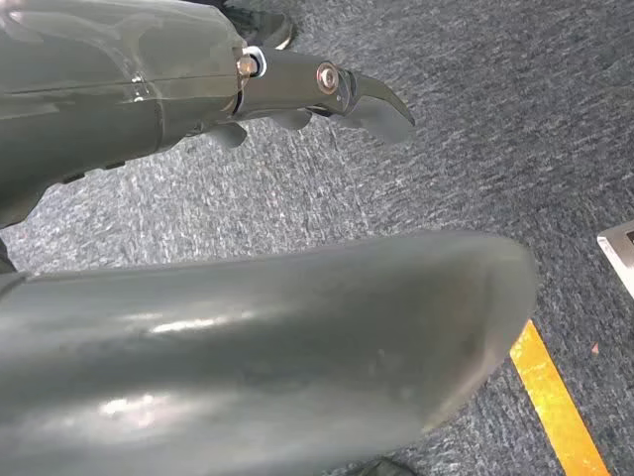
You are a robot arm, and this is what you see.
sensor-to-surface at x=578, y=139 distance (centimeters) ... 62.4
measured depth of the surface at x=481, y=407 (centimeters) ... 56.5
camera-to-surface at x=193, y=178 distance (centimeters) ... 86.3
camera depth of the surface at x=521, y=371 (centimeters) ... 56.2
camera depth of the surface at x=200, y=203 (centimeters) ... 83.8
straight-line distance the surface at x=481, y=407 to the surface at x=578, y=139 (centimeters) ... 39.3
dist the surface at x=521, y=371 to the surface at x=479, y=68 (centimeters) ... 46.8
